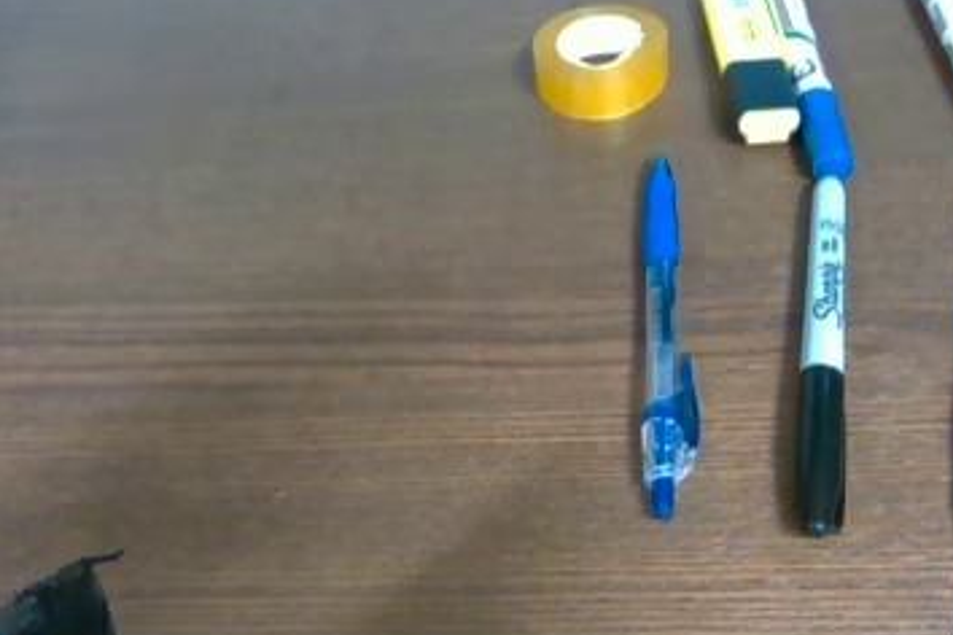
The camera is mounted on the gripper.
Q1. Should the gripper go up or down in the frame to approach the tape roll?
A1. Up

Q2. To move the tape roll at <598, 47> onto the spot where the blue pen at <671, 404> is, which way and how far in camera left/right, up/down and forward/back?
A2. Right: 1.4 cm; down: 13.2 cm; back: 10.7 cm

